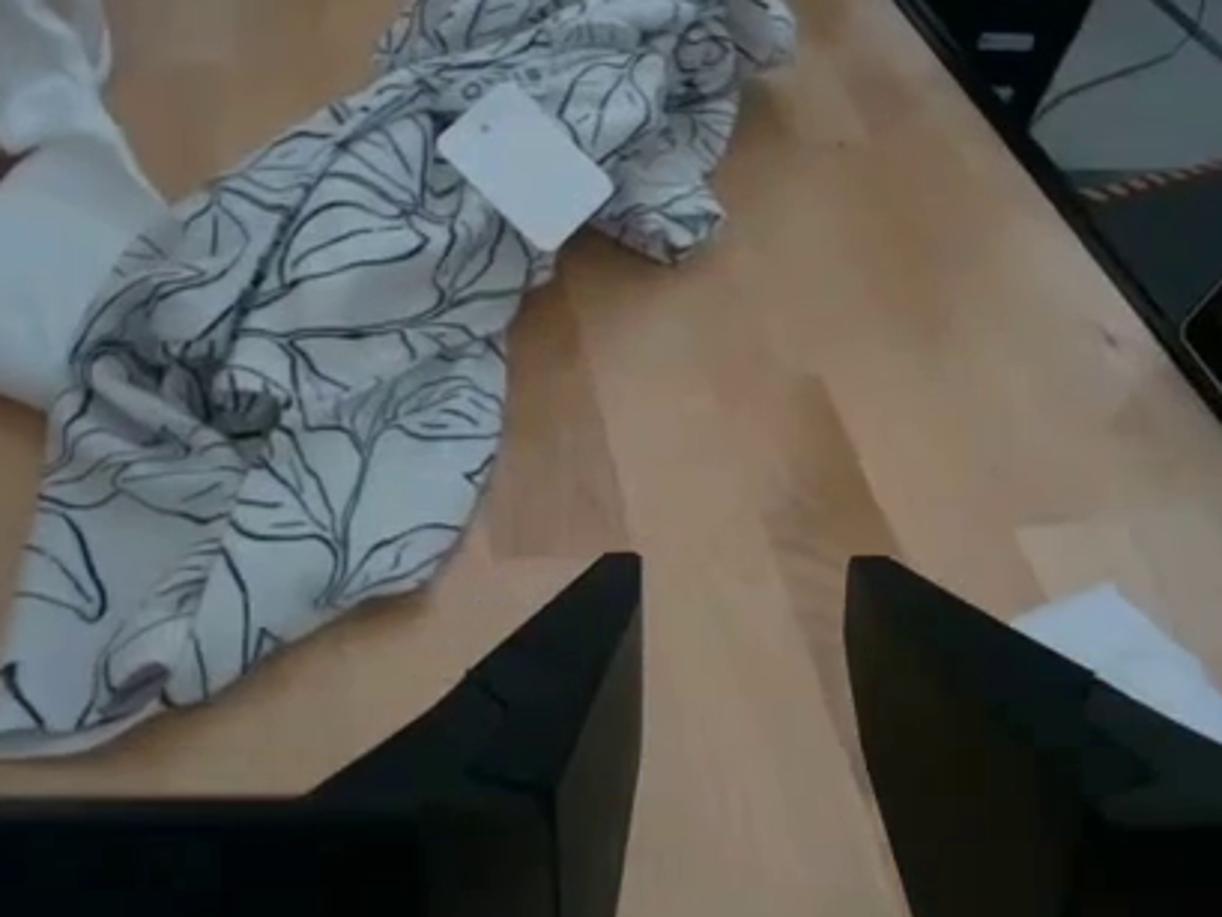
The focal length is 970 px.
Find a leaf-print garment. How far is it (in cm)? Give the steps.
Position in the image: (368, 291)
Endpoints: (188, 200), (496, 451)
Size in the image = √((496 - 188)² + (451 - 200)²) = 397 px
Real size ≈ 11.7 cm
Depth = focal length × real size / size in the image = 970 × 11.7 / 397 = 28.6 cm
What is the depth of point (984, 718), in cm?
7.1
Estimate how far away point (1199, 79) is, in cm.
254.6
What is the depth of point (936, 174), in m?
0.464
